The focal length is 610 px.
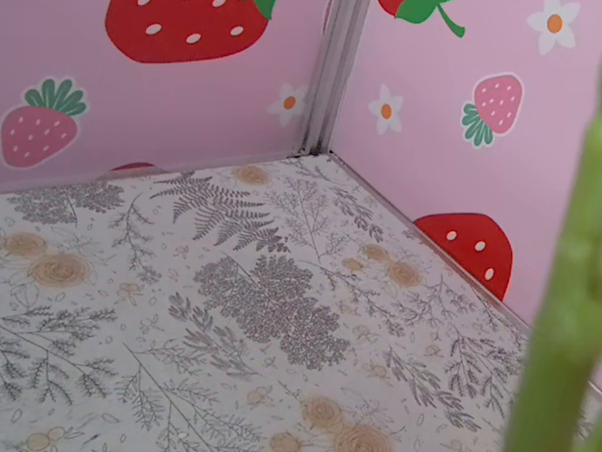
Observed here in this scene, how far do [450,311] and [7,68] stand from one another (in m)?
0.47

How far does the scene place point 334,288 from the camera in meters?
0.63

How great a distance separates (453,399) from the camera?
53.9 cm

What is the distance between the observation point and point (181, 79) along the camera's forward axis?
0.76m

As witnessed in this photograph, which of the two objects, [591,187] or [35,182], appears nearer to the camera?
[591,187]

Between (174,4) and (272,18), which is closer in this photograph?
(174,4)

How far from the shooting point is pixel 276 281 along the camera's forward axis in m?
0.62

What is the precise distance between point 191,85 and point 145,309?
11.55 inches

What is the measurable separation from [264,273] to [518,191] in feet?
0.92

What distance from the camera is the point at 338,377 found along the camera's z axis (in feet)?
1.77

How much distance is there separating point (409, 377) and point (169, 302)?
210 millimetres

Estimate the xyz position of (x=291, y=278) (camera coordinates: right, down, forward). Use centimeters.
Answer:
(-0.4, 4.6, 62.8)

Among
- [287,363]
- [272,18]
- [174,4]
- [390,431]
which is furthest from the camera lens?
[272,18]

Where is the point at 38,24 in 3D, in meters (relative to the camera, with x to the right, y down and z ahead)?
(-0.227, -0.176, 0.648)

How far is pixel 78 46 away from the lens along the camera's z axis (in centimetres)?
67.9

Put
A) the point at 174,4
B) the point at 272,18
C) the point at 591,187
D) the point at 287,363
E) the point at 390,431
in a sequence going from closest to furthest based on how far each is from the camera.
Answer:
the point at 591,187, the point at 390,431, the point at 287,363, the point at 174,4, the point at 272,18

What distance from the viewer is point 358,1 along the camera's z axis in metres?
0.79

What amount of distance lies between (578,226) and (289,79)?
78.4 cm

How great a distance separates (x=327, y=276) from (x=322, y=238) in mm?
62

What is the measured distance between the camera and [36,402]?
481mm

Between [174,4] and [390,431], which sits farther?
[174,4]

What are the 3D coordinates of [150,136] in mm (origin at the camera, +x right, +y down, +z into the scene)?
(-159, -99, 778)

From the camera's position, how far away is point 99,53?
692 mm
